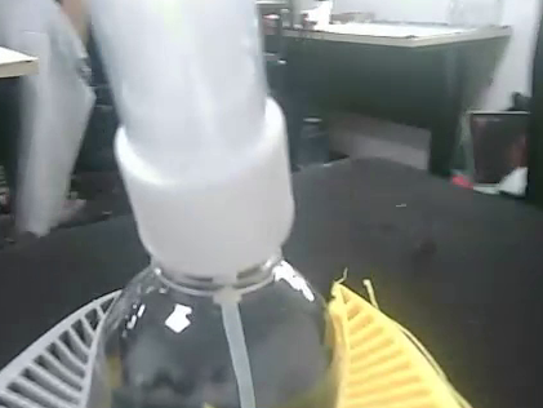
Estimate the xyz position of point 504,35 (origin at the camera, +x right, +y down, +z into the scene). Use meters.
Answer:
(0.849, -0.617, 2.247)

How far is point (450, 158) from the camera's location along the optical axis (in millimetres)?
2297

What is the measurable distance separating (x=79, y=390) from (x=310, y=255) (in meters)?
0.277

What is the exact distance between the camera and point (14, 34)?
4.891 feet

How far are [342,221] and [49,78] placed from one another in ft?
4.222

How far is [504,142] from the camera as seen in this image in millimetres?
1558

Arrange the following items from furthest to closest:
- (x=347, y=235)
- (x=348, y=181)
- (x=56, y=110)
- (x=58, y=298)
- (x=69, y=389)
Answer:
(x=56, y=110), (x=348, y=181), (x=347, y=235), (x=58, y=298), (x=69, y=389)

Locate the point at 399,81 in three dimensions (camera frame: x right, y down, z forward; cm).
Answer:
(49.0, -47.2, 232.9)

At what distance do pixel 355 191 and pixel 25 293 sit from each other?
0.262 m

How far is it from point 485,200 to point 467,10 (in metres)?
2.116

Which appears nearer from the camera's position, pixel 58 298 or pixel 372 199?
pixel 58 298

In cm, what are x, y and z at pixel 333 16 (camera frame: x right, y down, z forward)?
(28.6, -87.4, 276.6)

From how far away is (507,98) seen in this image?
91.17 inches

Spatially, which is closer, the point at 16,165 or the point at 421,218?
the point at 421,218

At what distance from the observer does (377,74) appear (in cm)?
236.8

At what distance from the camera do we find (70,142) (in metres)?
1.605

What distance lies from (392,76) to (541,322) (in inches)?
83.74

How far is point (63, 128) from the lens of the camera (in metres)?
1.566

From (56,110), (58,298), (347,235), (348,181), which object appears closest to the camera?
(58,298)

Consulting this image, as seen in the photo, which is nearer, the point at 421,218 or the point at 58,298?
the point at 58,298

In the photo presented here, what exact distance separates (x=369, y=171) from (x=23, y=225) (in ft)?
4.519

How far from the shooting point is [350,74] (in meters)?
2.425

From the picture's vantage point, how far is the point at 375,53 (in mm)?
2347
